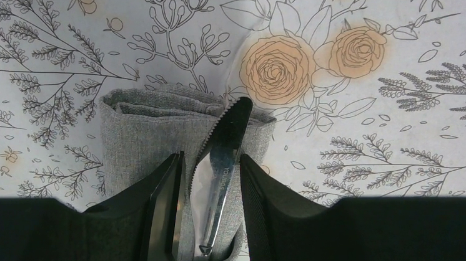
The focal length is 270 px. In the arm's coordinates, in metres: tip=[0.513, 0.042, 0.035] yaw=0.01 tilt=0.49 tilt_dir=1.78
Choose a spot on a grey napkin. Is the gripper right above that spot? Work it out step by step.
Grey napkin: pixel (157, 123)
Going straight down, the gripper lands at: (210, 156)
Offset right in the picture: about -0.025 m
Offset up in the picture: about 0.023 m
Picture right, in the arm's axes = (cos(yaw), sin(yaw)) = (cos(0.01), sin(0.01)) = (1.000, 0.010)
Picture up, in the arm's axes = (-sin(yaw), cos(yaw)) = (-0.010, 1.000)
Move = offset right * picture right + offset up * picture up = -0.025 * (1.000, 0.010) + 0.023 * (-0.010, 1.000) = (-0.025, 0.023) m
New position = tip + move = (0.513, 0.042) + (-0.025, 0.023) = (0.488, 0.065) m
Length of the move = sqrt((-0.025)^2 + 0.023^2) = 0.034 m
Lined up (within 0.02 m)? 0.034 >= 0.02, so no
